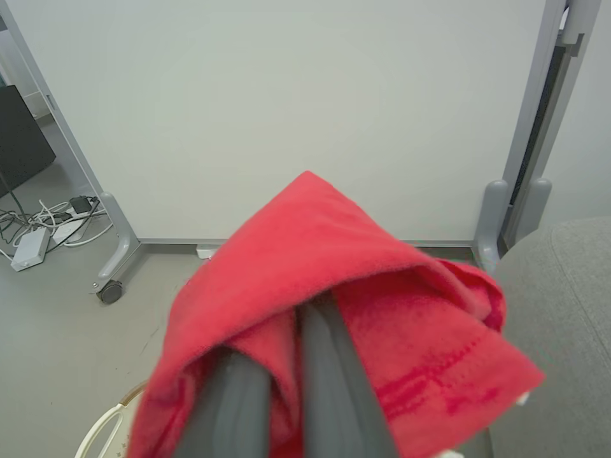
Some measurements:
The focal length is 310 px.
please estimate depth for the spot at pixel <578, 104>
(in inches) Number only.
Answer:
21.4
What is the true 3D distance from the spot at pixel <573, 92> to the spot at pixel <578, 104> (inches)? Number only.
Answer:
1.1
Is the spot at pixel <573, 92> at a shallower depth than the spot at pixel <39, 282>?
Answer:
yes
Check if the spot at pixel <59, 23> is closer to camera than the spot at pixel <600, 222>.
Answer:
no
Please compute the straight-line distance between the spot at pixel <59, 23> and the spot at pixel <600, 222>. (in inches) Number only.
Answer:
37.8
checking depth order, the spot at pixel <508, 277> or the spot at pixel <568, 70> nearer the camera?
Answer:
spot at pixel <508, 277>
